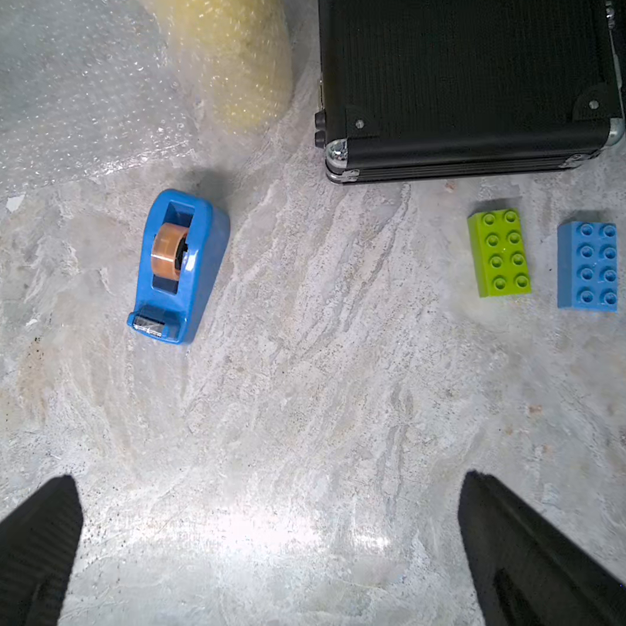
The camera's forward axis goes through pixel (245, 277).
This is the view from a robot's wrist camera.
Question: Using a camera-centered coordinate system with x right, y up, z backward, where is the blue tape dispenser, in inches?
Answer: (-2.6, 0.2, -12.6)

